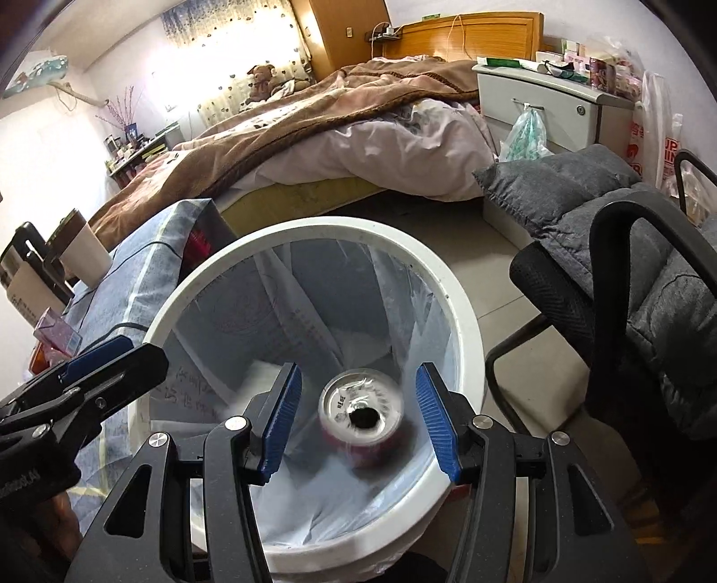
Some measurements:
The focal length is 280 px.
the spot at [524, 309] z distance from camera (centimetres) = 66.6
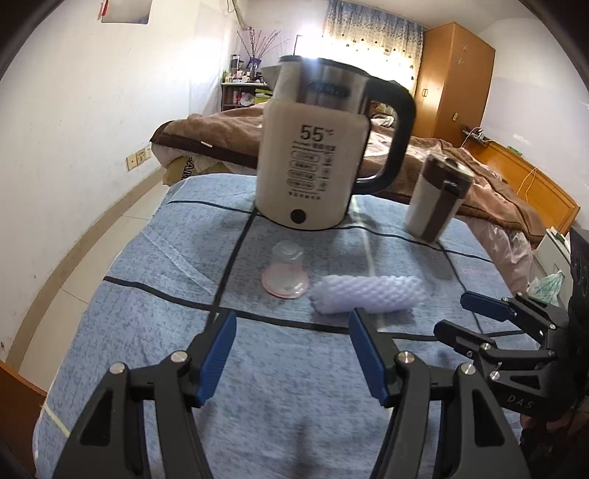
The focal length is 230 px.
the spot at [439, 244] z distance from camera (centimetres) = 32.1
